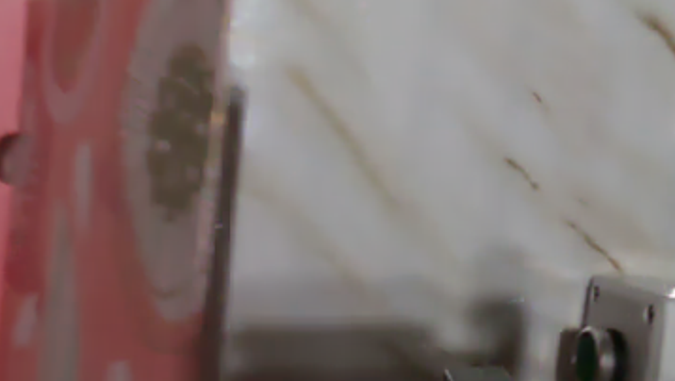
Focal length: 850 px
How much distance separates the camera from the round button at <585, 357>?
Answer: In camera coordinates, the round button at <585, 357> has a depth of 38.1 cm.
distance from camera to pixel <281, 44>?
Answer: From the lens, pixel <281, 44> is about 39.5 cm away.
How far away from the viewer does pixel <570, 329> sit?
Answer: Along the camera's viewing axis, pixel <570, 329> is 41.8 cm out.
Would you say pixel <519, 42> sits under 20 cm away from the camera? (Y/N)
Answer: N.
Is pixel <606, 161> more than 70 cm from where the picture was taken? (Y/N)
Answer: N.
